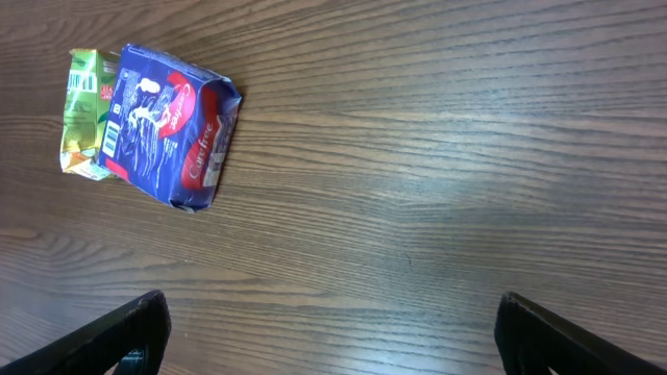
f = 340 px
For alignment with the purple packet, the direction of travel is left.
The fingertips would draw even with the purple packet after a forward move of 22.5 cm.
